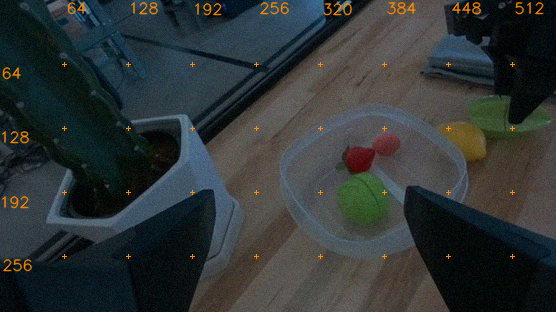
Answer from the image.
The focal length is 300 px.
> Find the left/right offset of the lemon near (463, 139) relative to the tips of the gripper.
18.7 centimeters right.
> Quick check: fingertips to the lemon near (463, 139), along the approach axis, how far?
21.1 centimeters.
